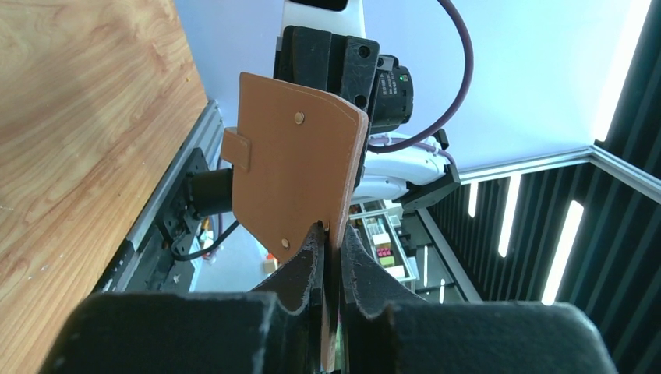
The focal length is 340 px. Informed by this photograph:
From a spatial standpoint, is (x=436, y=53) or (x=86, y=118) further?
(x=436, y=53)

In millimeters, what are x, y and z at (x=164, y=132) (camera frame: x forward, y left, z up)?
(438, 225, 76)

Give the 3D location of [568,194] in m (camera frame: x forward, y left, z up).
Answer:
(2.737, -1.903, -0.031)

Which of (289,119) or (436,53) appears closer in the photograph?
(289,119)

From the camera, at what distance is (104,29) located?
0.340 m

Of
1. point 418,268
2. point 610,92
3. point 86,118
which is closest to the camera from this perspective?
point 86,118

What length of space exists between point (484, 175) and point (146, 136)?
2.552 ft

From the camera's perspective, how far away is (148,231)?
36.1 centimetres

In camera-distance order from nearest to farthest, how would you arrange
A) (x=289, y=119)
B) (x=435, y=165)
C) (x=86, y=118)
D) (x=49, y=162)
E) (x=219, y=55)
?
1. (x=289, y=119)
2. (x=49, y=162)
3. (x=86, y=118)
4. (x=435, y=165)
5. (x=219, y=55)

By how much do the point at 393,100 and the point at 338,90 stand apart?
0.112 metres

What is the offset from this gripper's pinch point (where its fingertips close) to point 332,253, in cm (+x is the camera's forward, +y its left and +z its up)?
(-2.9, 0.0, -0.5)

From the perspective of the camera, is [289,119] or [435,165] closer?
[289,119]

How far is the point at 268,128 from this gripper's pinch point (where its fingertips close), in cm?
5.7

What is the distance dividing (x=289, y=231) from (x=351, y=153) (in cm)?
5.8

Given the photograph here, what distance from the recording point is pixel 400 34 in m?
0.676

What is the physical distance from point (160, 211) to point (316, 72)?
28.0 centimetres

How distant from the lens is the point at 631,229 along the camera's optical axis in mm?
2243

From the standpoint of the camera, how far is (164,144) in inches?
17.03

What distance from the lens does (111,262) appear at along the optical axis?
11.54 inches

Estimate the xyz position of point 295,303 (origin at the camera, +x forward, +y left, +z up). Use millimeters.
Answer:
(68, 8, -23)

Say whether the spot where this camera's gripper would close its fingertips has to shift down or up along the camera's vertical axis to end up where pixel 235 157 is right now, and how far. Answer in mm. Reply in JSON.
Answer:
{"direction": "up", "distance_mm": 36}

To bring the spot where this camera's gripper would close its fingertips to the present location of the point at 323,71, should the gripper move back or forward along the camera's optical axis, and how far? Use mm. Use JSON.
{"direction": "forward", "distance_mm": 55}

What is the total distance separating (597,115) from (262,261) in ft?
3.027

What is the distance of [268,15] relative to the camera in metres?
0.637

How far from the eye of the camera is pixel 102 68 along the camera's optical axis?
32.6 cm

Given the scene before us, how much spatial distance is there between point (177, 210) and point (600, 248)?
3102 millimetres

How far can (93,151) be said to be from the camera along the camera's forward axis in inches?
11.51
